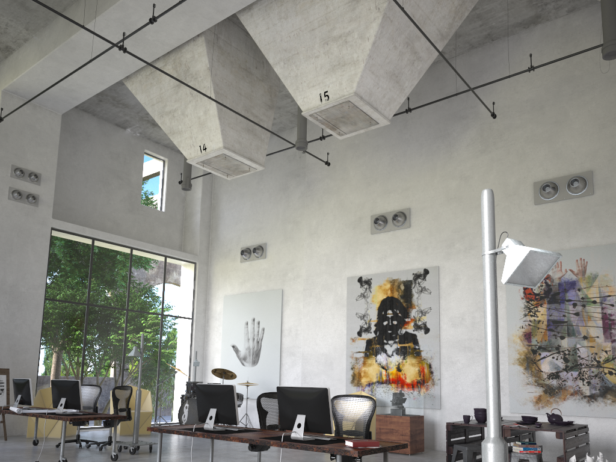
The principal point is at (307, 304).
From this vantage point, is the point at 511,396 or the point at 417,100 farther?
the point at 417,100

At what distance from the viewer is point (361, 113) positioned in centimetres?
910

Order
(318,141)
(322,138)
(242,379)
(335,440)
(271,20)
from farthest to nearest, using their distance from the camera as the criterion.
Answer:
1. (242,379)
2. (318,141)
3. (322,138)
4. (271,20)
5. (335,440)

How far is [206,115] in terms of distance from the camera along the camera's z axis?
10441mm

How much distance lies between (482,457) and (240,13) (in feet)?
32.0

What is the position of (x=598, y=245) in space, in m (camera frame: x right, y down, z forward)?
(5.21, -1.06, 9.47)

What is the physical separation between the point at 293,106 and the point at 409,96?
3.27 metres

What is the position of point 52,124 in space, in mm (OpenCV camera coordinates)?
(-6286, -4423, 13008)

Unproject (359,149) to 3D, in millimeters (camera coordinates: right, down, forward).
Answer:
(1271, -3830, 13055)

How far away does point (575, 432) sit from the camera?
7160mm

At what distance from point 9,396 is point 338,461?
32.2 ft

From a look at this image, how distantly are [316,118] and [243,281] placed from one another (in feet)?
23.6

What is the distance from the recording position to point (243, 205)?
52.7ft

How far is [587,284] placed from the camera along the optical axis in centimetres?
948

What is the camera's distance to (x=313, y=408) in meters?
5.48

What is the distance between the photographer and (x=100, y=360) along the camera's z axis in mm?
29938

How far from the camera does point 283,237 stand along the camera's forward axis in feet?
48.8

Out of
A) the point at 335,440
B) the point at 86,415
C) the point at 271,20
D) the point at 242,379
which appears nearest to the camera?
the point at 335,440

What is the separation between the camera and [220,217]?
1665 cm

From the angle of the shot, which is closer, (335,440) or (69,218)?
(335,440)

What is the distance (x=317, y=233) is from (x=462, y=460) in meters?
6.66

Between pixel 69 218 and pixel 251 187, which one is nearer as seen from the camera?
pixel 69 218

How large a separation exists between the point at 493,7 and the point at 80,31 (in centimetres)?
792
